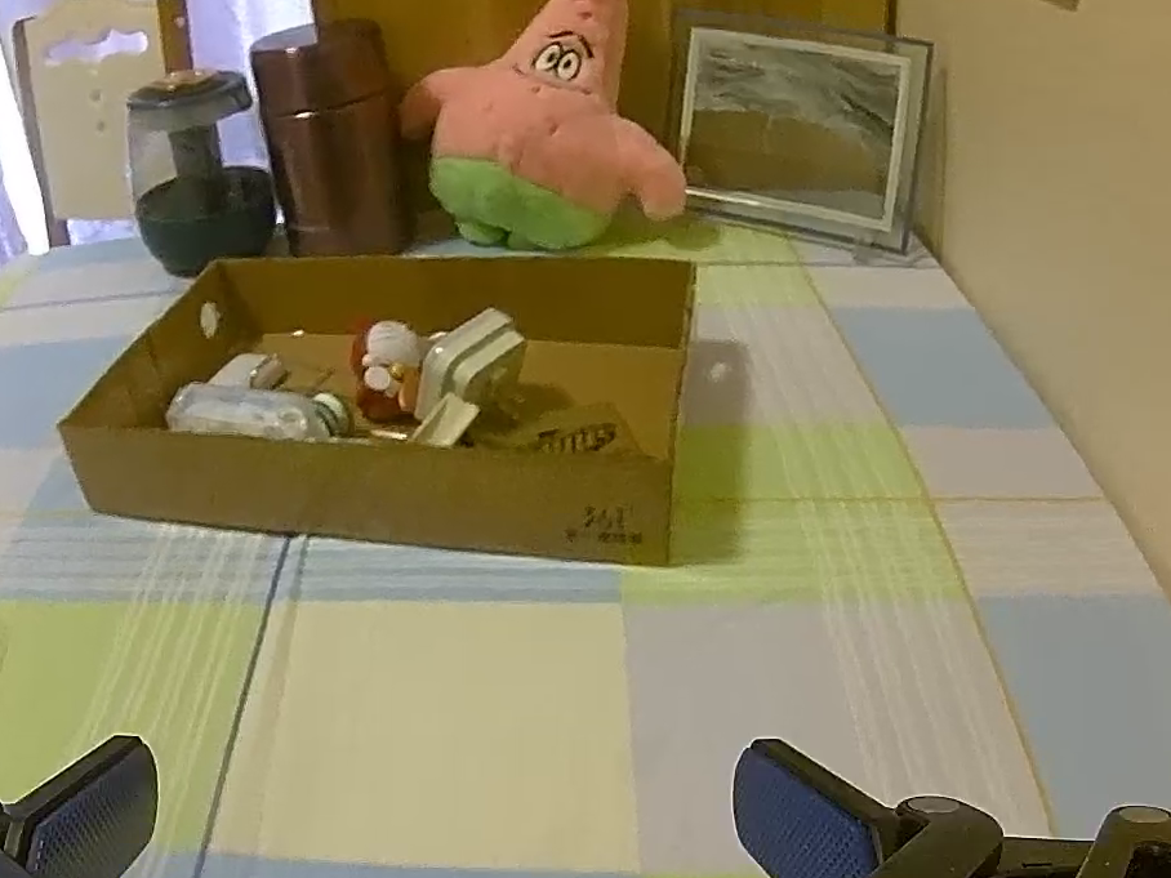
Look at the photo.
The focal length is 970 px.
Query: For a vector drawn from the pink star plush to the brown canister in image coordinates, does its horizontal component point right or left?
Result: Left.
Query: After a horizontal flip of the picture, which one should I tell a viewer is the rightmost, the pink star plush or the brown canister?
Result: The brown canister.
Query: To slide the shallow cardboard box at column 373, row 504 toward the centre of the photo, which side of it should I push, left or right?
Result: Left.
